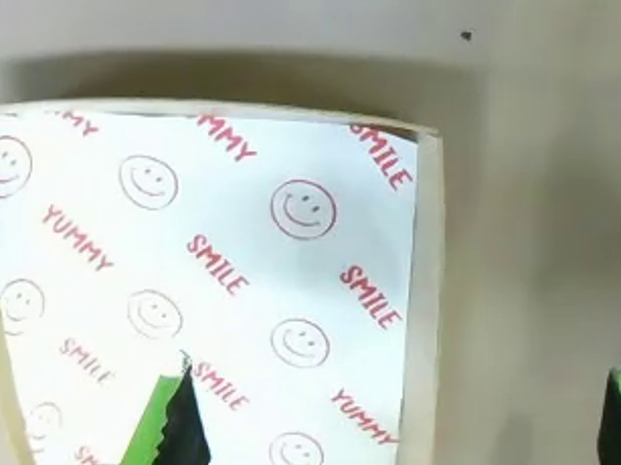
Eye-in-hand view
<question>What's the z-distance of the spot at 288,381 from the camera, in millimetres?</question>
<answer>220 mm</answer>
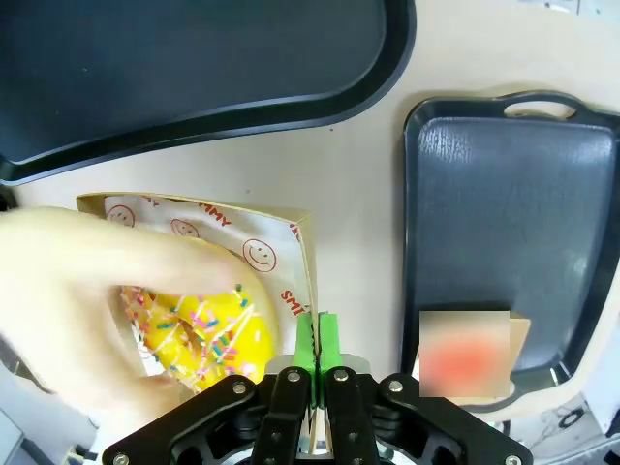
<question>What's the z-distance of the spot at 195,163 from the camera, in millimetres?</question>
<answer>330 mm</answer>
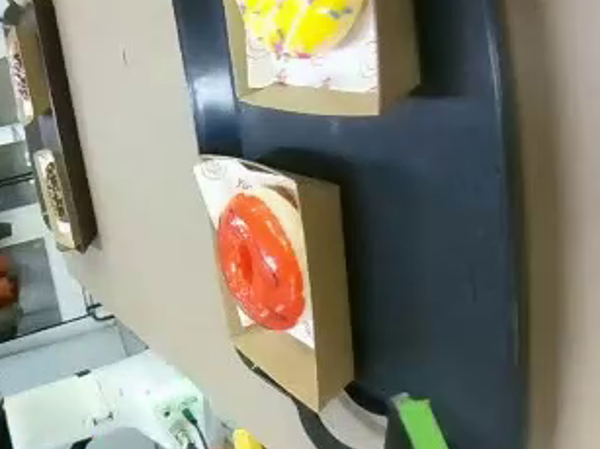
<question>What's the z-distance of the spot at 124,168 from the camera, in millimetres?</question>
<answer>771 mm</answer>
